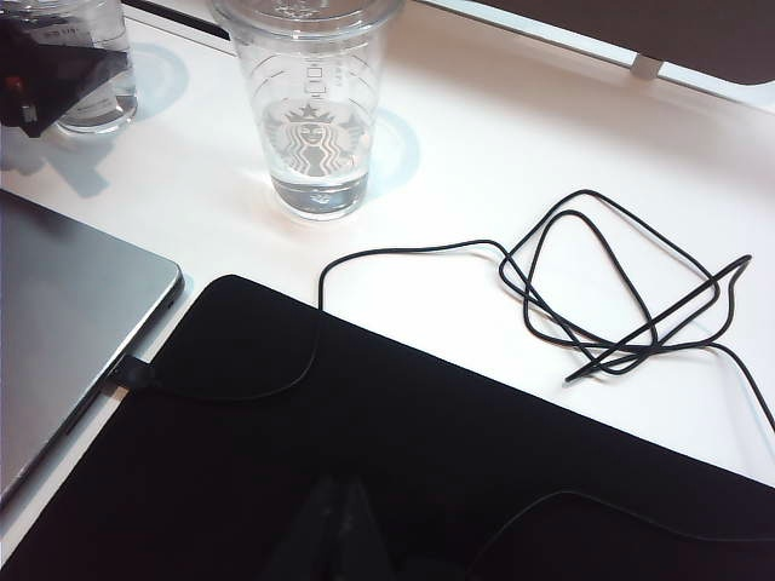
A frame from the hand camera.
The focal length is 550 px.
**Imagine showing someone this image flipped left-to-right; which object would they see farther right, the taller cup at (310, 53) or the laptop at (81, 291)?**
The laptop.

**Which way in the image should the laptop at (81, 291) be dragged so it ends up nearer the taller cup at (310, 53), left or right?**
Right.

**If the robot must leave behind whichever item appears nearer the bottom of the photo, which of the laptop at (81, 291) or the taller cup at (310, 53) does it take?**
The taller cup.

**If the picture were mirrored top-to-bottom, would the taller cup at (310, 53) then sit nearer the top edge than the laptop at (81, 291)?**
No.

